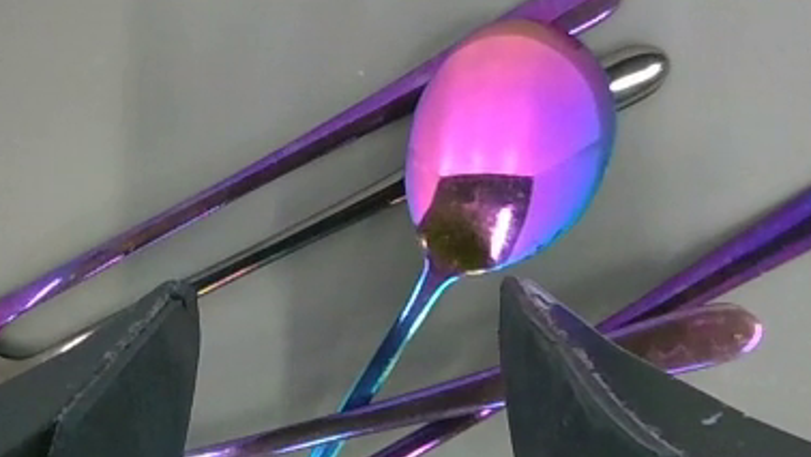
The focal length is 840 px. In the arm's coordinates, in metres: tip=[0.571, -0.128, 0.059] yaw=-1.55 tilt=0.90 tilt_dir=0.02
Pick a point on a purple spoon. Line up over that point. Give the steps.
Purple spoon: pixel (511, 138)
Spot straight below the gripper: (346, 285)
Gap right in the image: about 0.032 m
Gap up in the image: about 0.029 m
Image right, in the arm's axes = (cos(yaw), sin(yaw)) = (cos(-1.55), sin(-1.55)) = (0.021, -1.000)
Image up, in the arm's axes = (-sin(yaw), cos(yaw)) = (1.000, 0.021)
Move = gap right * image right + gap up * image up = 0.032 * (0.021, -1.000) + 0.029 * (1.000, 0.021) = (0.030, -0.031) m
Target = tip + move = (0.571, -0.128) + (0.030, -0.031) = (0.601, -0.159) m
Distance to move = sqrt(0.030^2 + (-0.031)^2) = 0.043 m
Lined up before moving (within 0.02 m)? 0.043 >= 0.02, so no
